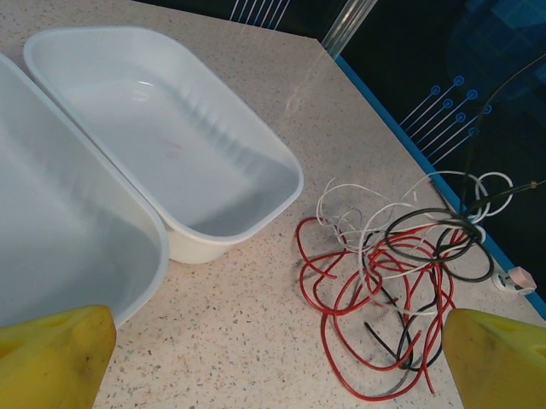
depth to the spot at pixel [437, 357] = 357 mm.
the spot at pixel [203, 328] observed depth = 262 mm.
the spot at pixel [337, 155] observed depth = 504 mm.
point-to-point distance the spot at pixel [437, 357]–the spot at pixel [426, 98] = 501 mm.
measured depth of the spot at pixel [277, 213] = 280 mm.
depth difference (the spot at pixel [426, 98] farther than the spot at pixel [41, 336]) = 587 mm.
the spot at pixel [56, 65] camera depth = 292 mm.
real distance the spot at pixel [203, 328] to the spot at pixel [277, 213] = 110 mm.
